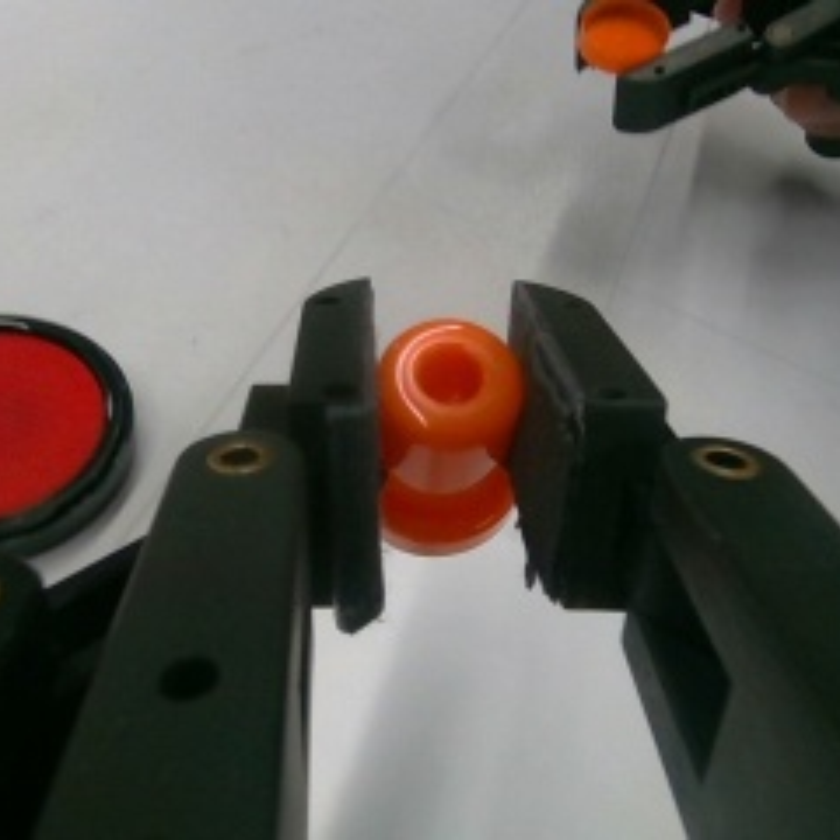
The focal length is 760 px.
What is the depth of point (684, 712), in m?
0.071
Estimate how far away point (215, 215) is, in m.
0.258
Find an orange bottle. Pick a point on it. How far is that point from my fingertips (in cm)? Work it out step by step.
Where the fingertips would meet: at (422, 387), depth ≈ 10.8 cm
Orange bottle: at (446, 369), depth ≈ 10.1 cm
Ahead = object depth - fingertip depth = 10.1 - 10.8 = -0.7 cm
Right of the fingertips ≈ 0.3 cm
Down from the fingertips ≈ -0.2 cm
Distance = √(ahead² + right² + down²) = √((-0.7)² + 0.3² + (-0.2)²) = 0.8 cm
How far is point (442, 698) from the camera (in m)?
0.178
